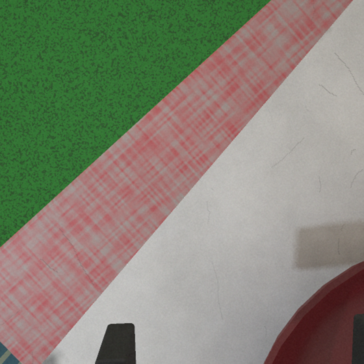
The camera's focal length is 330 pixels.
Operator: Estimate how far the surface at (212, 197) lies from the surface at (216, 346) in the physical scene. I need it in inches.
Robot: Approx. 3.4 inches
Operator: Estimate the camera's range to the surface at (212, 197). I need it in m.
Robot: Approx. 0.186 meters
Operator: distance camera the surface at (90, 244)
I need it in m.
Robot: Approx. 0.187 meters
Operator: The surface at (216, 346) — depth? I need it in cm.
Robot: Approx. 19.0 centimeters
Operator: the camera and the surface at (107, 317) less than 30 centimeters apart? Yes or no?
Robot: Yes
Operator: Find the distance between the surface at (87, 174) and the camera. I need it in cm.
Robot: Approx. 18.5 centimeters
